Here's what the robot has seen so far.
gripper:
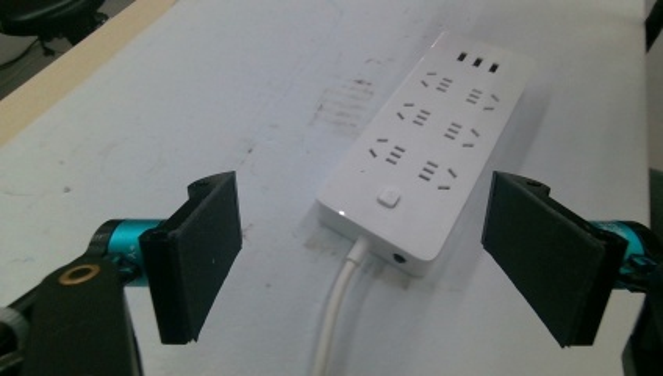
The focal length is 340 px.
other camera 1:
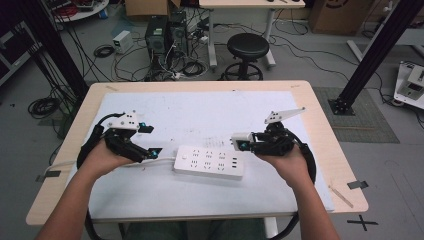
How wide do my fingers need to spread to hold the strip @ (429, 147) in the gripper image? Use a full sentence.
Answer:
A gripper closing on the strip @ (429, 147) in the gripper image needs an opening of about 8.5 centimeters.
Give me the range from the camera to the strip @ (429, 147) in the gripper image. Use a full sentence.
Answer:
The strip @ (429, 147) in the gripper image lies at roughly 24.2 centimeters from the camera.
